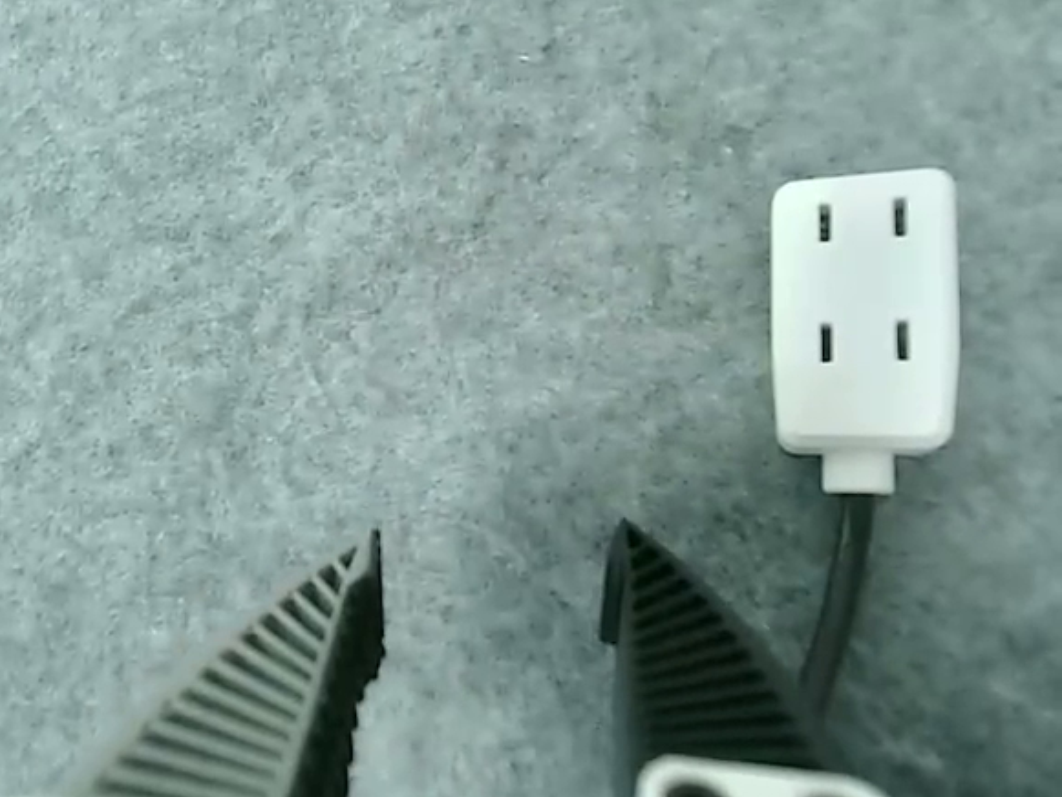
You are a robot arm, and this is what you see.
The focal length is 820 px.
**Please tell me the depth of the socket @ (861,311) as seen from the camera.**
14 centimeters

**What's the biggest dimension of the socket @ (861,311)?**
6 centimeters

